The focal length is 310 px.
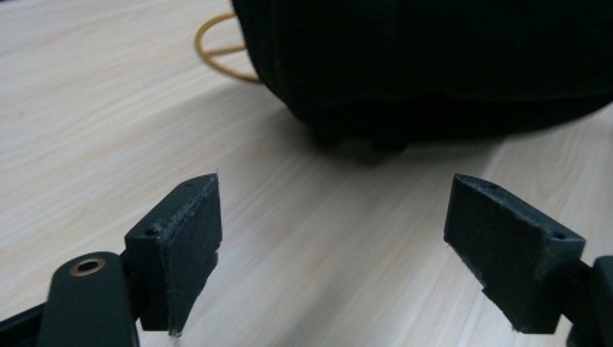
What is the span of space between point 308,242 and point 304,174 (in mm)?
54

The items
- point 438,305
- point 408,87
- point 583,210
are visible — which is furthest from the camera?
point 583,210

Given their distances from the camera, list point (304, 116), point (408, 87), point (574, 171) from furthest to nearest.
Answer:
point (574, 171) > point (304, 116) > point (408, 87)

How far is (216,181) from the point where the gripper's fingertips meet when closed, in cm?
4.2

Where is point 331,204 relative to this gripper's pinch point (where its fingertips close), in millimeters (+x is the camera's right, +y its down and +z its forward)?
(7, 13, 95)

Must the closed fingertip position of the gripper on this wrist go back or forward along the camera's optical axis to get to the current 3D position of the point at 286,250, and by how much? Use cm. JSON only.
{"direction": "forward", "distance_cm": 6.9}

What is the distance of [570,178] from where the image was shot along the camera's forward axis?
0.830ft

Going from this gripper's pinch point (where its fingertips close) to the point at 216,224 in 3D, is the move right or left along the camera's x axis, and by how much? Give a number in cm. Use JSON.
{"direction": "left", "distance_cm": 3.7}

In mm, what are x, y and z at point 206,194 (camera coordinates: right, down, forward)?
(-28, 6, 86)

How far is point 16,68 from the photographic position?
0.862 ft

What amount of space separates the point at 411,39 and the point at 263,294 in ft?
0.459

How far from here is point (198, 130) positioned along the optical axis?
239mm

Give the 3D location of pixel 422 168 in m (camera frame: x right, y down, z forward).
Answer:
(0.089, -0.004, 0.241)

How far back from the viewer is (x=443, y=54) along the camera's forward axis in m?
0.131

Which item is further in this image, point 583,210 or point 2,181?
point 583,210

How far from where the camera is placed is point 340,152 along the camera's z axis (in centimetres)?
24.2

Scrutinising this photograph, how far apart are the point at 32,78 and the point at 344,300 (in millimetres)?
300

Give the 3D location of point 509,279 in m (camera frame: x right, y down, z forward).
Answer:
(0.048, 0.025, 0.073)

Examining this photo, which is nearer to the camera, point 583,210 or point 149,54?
point 583,210

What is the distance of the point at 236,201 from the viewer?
0.657ft

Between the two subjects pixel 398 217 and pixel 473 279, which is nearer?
pixel 473 279

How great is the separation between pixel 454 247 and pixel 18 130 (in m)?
0.280

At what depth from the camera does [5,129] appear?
0.217 m

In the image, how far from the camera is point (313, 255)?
182mm

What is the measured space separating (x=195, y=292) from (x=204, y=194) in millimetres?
25

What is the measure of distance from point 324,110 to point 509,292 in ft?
0.453

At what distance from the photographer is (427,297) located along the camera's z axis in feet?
0.568
